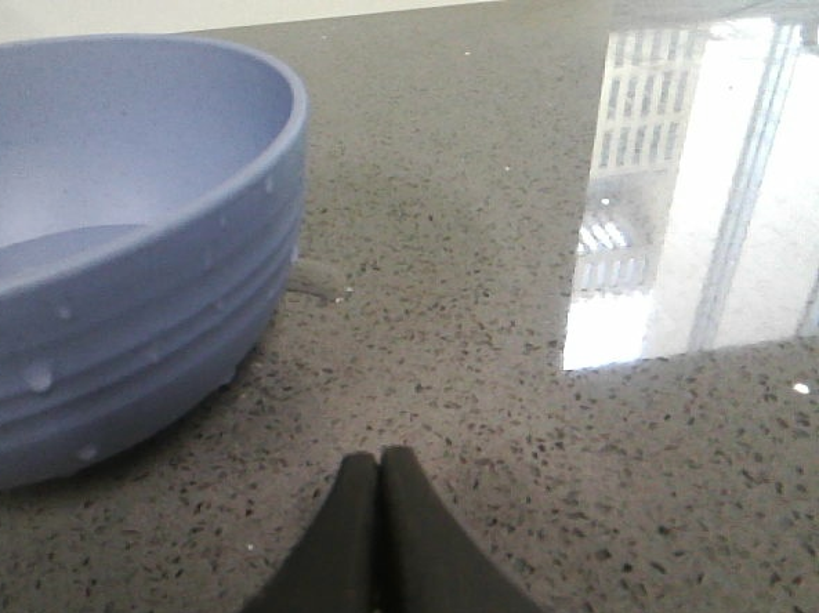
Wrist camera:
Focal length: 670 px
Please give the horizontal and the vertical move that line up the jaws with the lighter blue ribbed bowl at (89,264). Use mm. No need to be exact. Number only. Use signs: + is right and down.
-47, -41
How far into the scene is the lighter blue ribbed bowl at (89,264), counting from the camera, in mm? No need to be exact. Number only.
108
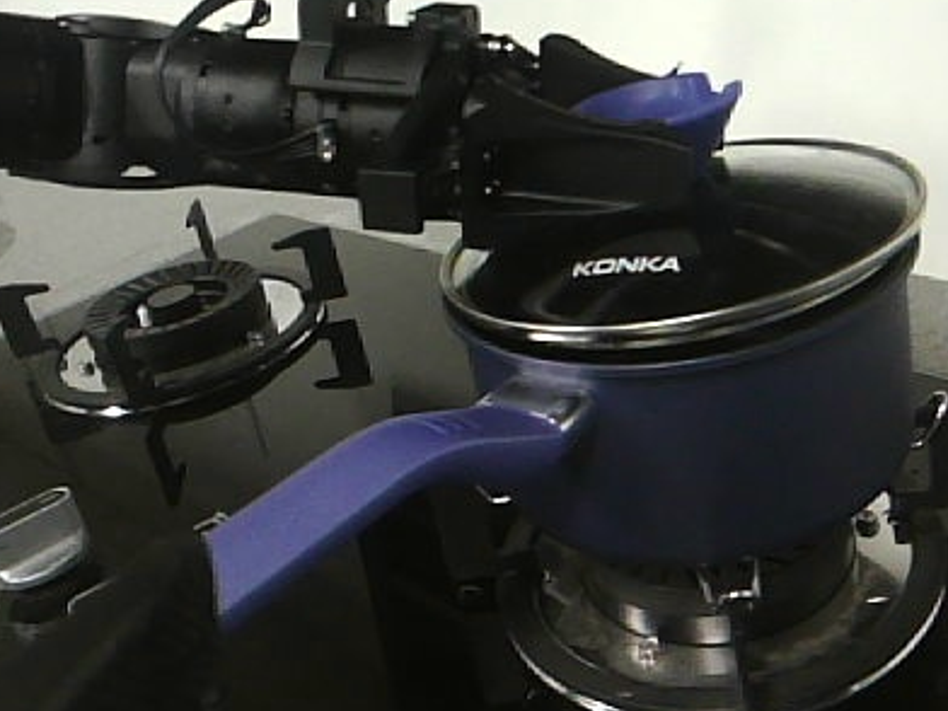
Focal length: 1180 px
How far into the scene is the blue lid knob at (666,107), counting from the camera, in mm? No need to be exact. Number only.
402
